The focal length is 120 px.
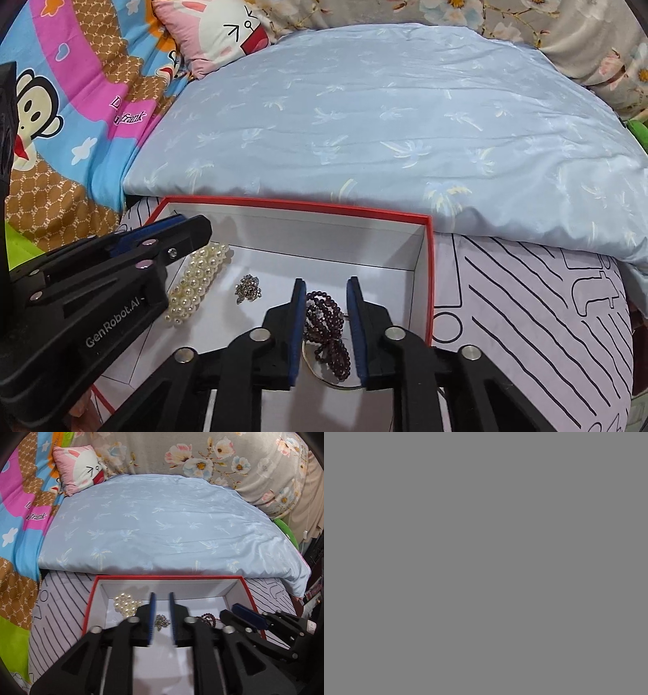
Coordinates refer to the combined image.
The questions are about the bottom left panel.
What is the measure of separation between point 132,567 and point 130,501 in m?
0.298

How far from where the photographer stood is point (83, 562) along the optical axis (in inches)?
7.89

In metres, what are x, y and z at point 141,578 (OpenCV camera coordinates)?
(-0.028, 0.020, 0.162)

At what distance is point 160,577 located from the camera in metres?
0.165

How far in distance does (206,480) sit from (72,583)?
1.018 meters

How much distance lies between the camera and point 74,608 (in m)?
0.168

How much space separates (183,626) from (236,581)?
0.521 ft

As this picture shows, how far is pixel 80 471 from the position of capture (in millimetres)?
423

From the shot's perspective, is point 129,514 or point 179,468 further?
point 179,468

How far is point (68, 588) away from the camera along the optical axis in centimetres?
19.1

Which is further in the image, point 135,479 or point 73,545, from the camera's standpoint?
point 135,479

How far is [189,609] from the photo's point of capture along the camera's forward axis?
19.9 cm

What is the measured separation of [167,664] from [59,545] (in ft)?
1.048

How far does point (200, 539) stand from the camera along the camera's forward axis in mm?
285

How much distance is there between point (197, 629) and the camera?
6.7cm

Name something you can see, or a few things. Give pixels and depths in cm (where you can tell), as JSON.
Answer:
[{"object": "red-rimmed white box", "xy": [244, 586], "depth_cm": 16.9}, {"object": "pink cartoon pillow", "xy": [81, 466]}, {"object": "light blue quilt", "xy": [162, 529], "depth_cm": 29.0}, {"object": "dark red bead bracelet", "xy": [209, 617]}]

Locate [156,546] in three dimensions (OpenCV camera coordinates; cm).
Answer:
(-1.2, -3.5, 24.8)

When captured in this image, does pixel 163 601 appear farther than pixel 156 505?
No
